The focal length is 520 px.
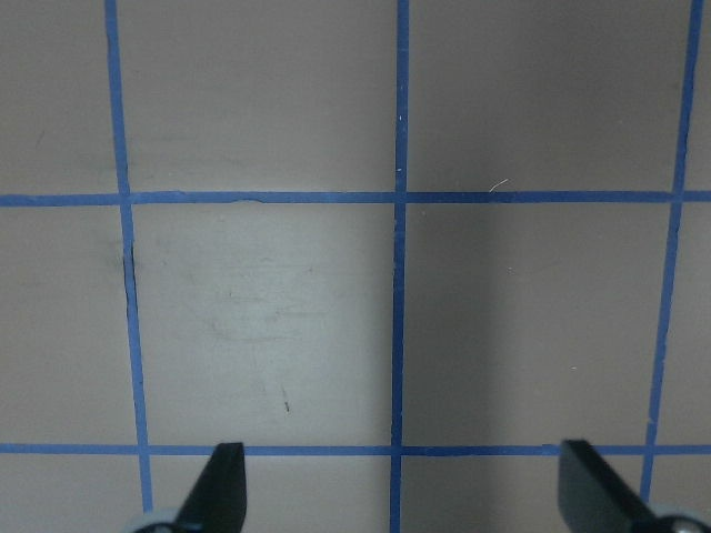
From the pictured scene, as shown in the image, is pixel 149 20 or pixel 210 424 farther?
pixel 210 424

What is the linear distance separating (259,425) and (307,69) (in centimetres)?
32.5

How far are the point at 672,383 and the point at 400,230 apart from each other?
29.3cm

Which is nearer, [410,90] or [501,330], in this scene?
[410,90]

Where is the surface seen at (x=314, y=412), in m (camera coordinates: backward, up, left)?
(-0.485, -0.136, 0.041)

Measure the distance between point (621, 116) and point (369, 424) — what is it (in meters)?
0.35

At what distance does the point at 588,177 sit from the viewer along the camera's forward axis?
0.45 metres

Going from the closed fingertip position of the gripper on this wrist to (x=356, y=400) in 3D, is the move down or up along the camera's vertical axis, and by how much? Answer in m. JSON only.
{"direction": "down", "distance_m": 0.066}

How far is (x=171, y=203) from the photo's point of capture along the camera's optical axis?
1.484 ft

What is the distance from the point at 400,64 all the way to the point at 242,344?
0.927 ft

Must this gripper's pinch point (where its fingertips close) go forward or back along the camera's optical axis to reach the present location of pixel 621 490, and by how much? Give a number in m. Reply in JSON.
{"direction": "back", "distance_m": 0.044}

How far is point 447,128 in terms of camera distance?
44.1 centimetres

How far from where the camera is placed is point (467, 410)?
48.4cm

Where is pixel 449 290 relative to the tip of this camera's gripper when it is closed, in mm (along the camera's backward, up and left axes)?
(-305, 38, -70)

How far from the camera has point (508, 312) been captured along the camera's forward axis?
1.536ft

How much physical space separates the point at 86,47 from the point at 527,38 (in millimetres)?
368

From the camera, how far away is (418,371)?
1.568ft

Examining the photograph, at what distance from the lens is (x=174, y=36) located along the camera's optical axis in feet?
1.41

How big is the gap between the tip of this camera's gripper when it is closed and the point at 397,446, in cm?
35.0

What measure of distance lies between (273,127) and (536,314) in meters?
0.29

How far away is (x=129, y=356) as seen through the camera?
47.6cm

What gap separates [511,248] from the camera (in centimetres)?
45.8

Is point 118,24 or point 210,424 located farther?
point 210,424

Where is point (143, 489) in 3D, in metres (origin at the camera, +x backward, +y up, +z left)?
(-0.499, -0.214, 0.208)

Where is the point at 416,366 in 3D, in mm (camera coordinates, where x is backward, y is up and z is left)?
(-477, -91, -53)
